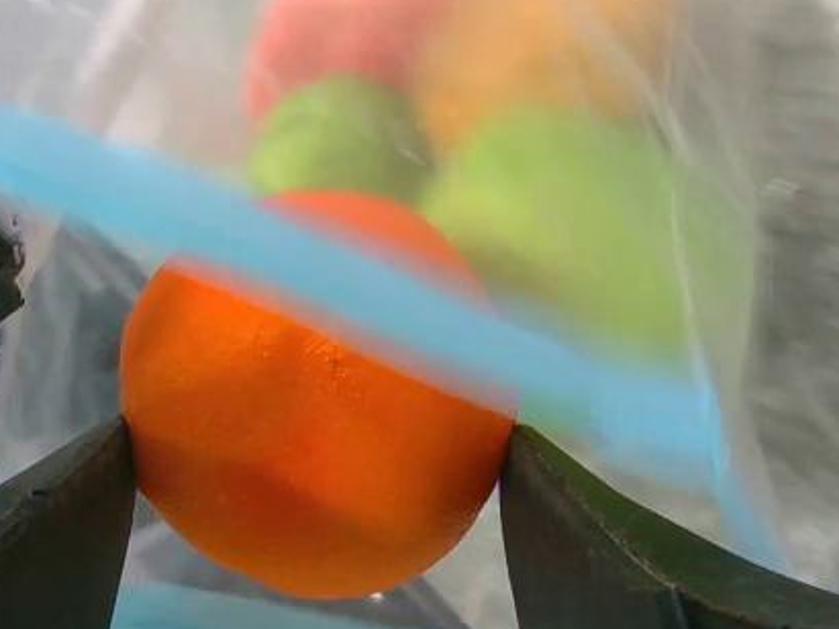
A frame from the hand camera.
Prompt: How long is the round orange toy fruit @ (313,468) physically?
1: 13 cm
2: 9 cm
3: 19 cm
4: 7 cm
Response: 4

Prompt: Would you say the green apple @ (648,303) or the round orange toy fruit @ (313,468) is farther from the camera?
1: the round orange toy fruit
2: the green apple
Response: 2

